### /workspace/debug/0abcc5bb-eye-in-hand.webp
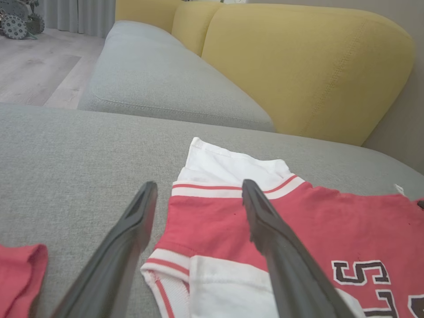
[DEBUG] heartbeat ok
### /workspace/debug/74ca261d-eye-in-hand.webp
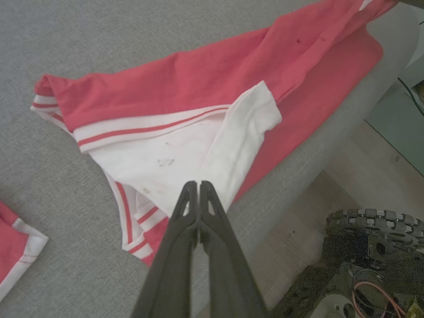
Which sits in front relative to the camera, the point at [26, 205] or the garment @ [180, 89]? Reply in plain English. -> Weighing the point at [26, 205] against the garment @ [180, 89] for camera distance, the nearer is the point at [26, 205].
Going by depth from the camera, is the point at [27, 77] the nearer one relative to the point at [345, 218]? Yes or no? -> Yes
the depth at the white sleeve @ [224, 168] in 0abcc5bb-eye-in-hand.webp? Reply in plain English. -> The estimated depth of the white sleeve @ [224, 168] in 0abcc5bb-eye-in-hand.webp from the camera is 27.3 centimeters.
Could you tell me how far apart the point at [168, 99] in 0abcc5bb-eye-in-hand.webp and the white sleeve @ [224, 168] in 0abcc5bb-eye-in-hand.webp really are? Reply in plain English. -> Taking depth into account, the point at [168, 99] in 0abcc5bb-eye-in-hand.webp and the white sleeve @ [224, 168] in 0abcc5bb-eye-in-hand.webp are 35.5 centimeters apart.
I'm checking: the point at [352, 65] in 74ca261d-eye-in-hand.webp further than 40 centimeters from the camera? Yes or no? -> No
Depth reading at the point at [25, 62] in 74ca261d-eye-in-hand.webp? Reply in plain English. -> Looking through the camera, the point at [25, 62] in 74ca261d-eye-in-hand.webp is about 17.9 centimeters away.
